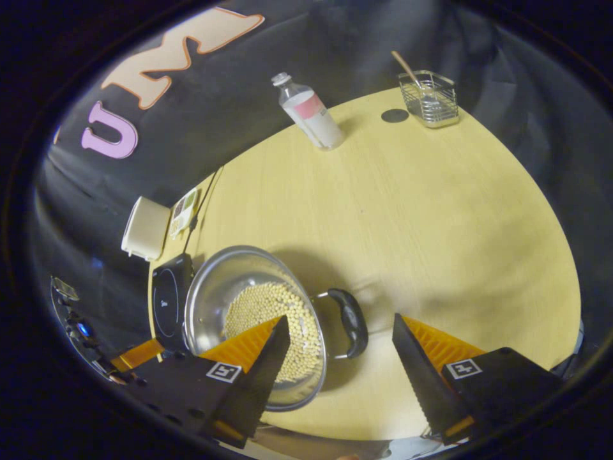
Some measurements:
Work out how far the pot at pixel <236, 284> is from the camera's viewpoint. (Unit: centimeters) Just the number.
30
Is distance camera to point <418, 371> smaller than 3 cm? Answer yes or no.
No
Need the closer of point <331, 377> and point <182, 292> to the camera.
point <331, 377>
